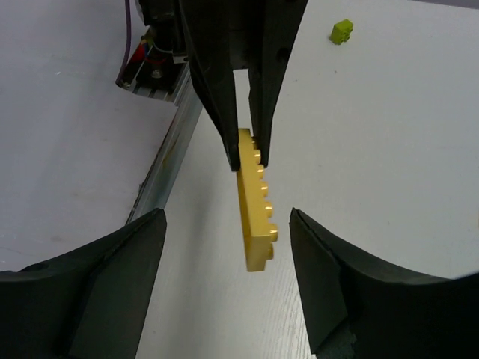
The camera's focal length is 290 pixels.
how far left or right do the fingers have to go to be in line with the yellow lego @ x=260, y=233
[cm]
right: 1.6 cm
